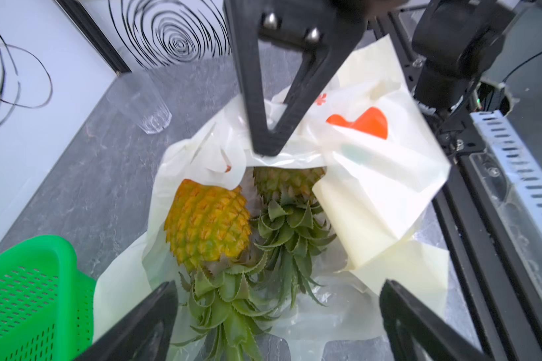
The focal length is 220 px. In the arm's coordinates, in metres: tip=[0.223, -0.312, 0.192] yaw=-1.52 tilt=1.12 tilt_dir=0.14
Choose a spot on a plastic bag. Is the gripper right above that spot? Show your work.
Plastic bag: at (374, 178)
Spot straight below the gripper: (311, 321)
Error right in the picture ≈ 0.058 m
Error up in the picture ≈ 0.059 m
Picture right, in the arm's axes = (cos(yaw), sin(yaw)) = (cos(-1.52), sin(-1.52)) = (0.051, -0.999)
Picture up, in the arm's axes = (-sin(yaw), cos(yaw)) = (0.999, 0.051)
Move = error right × picture right + error up × picture up = 0.058 × (0.051, -0.999) + 0.059 × (0.999, 0.051) = (0.062, -0.055) m
Target = tip + move = (0.223, -0.312) + (0.062, -0.055) = (0.285, -0.367) m
Length of the move = √(0.062² + (-0.055)²) = 0.083 m
Lined up (within 0.02 m)? 0.083 ≥ 0.02, so no
